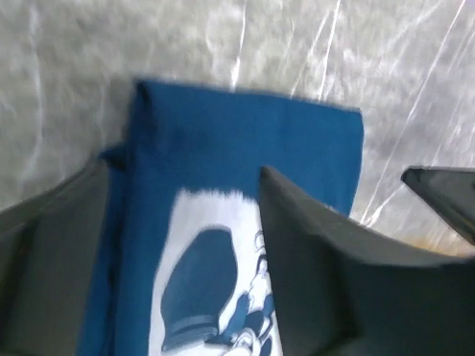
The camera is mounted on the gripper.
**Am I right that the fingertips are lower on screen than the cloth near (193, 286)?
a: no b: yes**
a: no

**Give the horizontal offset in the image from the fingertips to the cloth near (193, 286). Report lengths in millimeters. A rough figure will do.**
Right by 4 mm

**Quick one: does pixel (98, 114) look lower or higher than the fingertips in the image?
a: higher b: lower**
a: higher

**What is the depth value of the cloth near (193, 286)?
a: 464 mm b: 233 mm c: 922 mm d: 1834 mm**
b: 233 mm

